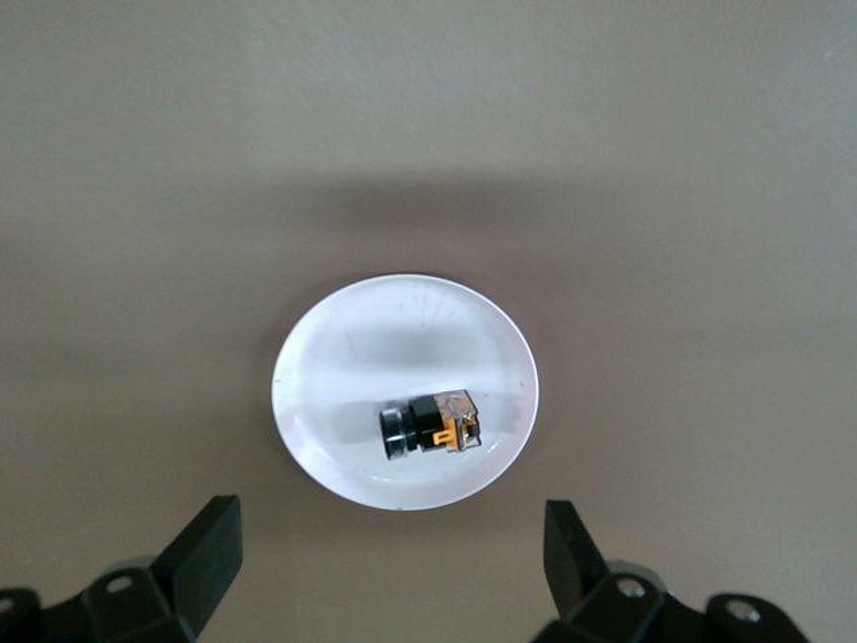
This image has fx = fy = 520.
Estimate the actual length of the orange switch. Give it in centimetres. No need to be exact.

7 centimetres

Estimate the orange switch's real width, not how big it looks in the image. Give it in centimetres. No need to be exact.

4 centimetres

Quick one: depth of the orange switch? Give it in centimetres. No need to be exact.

35 centimetres

